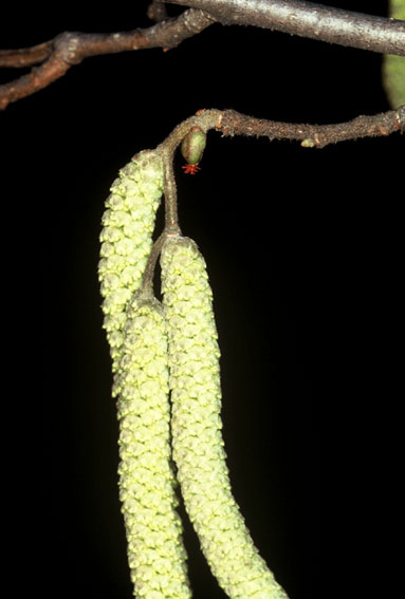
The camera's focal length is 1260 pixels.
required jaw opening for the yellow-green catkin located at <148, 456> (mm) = 6
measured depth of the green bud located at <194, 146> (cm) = 17.2
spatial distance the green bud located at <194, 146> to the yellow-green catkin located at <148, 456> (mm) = 42
